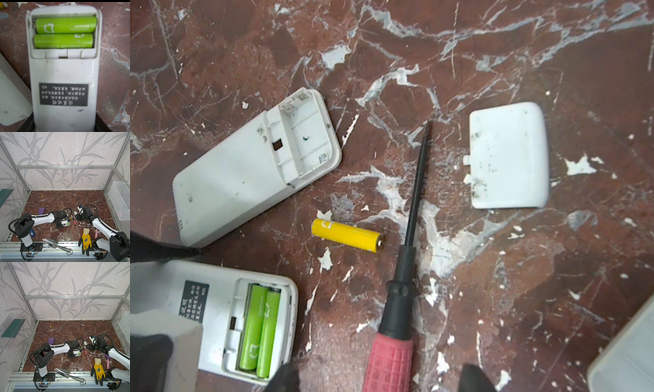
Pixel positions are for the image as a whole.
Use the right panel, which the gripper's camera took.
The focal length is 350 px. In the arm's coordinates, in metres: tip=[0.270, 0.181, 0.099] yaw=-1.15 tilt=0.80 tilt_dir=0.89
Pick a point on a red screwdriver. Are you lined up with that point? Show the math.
Red screwdriver: at (385, 384)
Going straight down, the gripper lands at: (448, 328)
Gap right in the image ≈ -0.026 m
Gap up in the image ≈ -0.021 m
Image right, in the arm's axes = (cos(yaw), sin(yaw)) = (cos(-1.15), sin(-1.15)) = (0.408, -0.913)
Image up, in the arm's axes = (-sin(yaw), cos(yaw)) = (0.913, 0.408)
Move = gap right × image right + gap up × image up = -0.026 × (0.408, -0.913) + (-0.021) × (0.913, 0.408) = (-0.030, 0.015) m
Target = tip + move = (0.270, 0.181) + (-0.030, 0.015) = (0.240, 0.196) m
Length of the move = √((-0.030)² + 0.015²) = 0.034 m
Lined up (within 0.02 m)? 0.034 ≥ 0.02, so no
